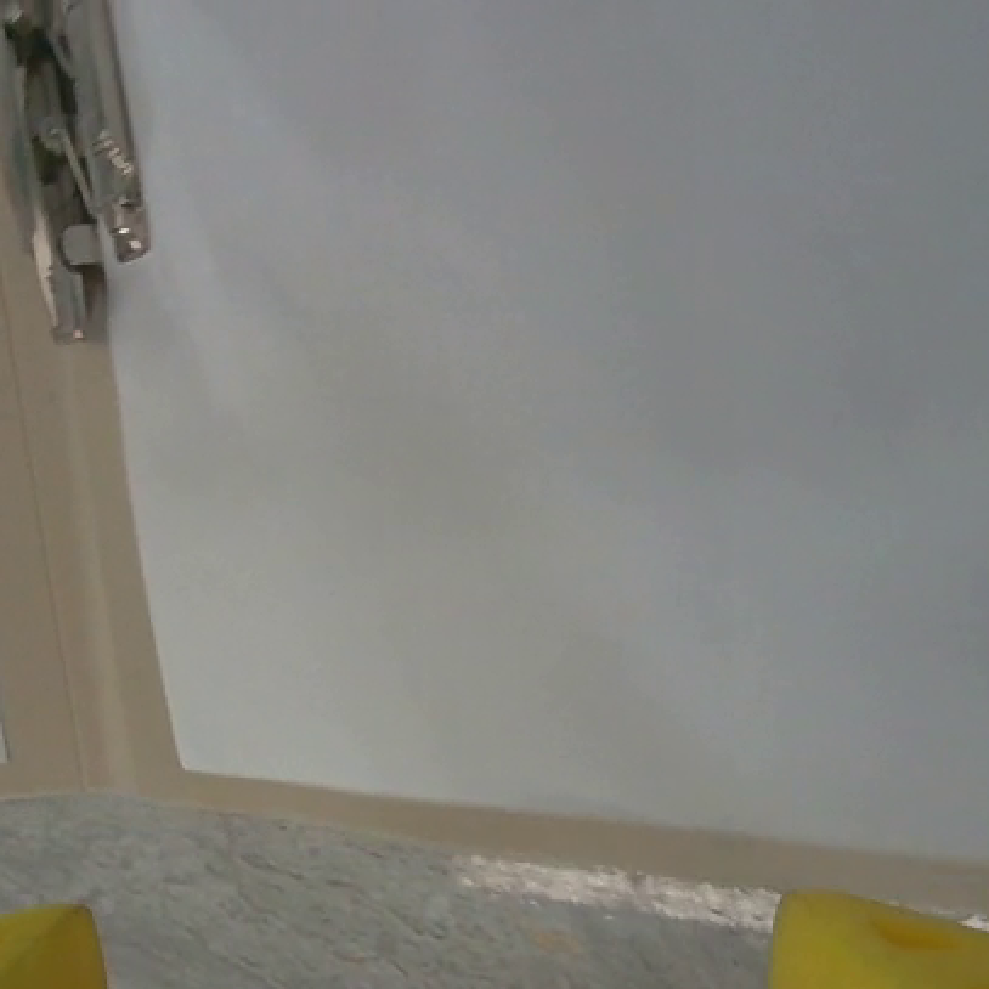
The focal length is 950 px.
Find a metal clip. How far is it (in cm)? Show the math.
Position in the image: (69, 156)
Edges: (10, 174), (132, 151)
Size in the image = √((132 - 10)² + (174 - 151)²) = 124 px
Actual size ≈ 2.6 cm
Depth = focal length · actual size / size in the image = 950 · 2.6 / 124 = 19.9 cm
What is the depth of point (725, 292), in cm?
13.2
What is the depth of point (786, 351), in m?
0.129
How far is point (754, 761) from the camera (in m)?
0.141
